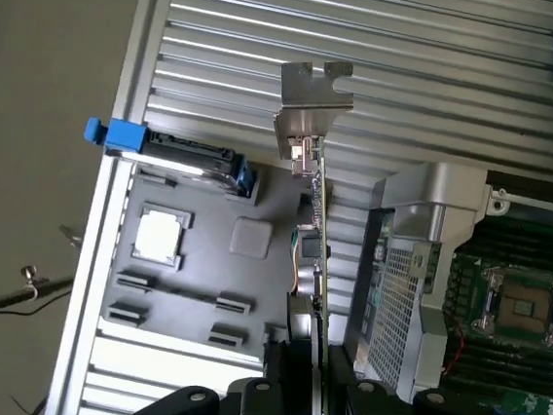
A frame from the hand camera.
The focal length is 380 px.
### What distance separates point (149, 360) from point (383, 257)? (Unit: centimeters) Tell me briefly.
The distance separating point (149, 360) and point (383, 257) is roughly 27.9 centimeters.

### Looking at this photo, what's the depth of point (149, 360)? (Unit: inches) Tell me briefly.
From where the picture was taken, point (149, 360) is about 16.6 inches away.

